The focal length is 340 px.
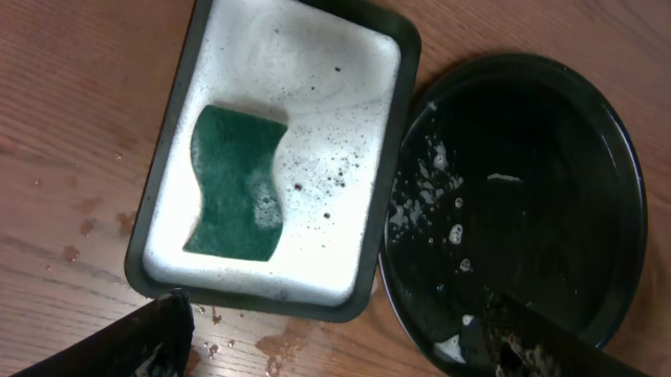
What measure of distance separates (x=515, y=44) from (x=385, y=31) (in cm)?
17.4

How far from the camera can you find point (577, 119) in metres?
0.400

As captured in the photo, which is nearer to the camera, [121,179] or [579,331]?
[121,179]

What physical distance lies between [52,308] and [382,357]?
282 millimetres

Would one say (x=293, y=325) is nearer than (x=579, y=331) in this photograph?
Yes

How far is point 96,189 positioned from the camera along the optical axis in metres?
0.265

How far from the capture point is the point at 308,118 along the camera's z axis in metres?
0.301

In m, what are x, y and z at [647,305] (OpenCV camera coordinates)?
(0.405, 0.152, 0.442)

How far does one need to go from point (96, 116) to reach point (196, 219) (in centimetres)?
11.1

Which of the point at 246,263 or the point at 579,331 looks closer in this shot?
the point at 246,263

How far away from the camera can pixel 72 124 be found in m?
0.260

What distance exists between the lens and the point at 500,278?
0.367m

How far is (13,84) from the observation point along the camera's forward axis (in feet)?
0.818

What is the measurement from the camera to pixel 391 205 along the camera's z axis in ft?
1.077

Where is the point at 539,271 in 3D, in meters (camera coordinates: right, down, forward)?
(0.227, 0.094, 0.382)

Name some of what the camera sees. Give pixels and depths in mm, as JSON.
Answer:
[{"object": "green sponge", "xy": [236, 181], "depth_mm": 266}, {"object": "rectangular dark-rimmed tray", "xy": [154, 186], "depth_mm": 261}]

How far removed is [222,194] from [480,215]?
0.260 metres

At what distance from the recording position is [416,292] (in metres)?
0.337
